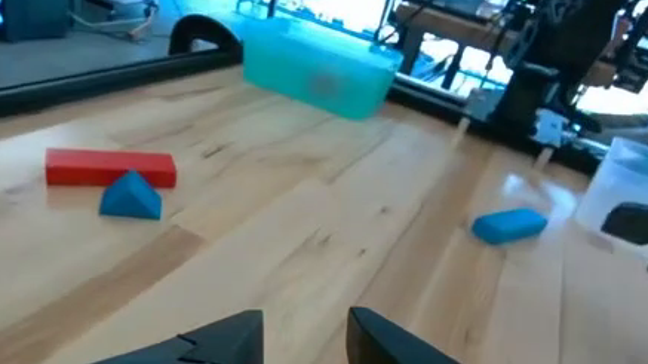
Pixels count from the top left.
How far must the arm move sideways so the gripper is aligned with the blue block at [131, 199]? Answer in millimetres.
97 millimeters to the left
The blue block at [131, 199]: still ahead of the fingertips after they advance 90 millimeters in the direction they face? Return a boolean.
true
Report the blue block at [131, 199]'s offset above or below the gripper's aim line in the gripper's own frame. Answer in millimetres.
24 millimeters down
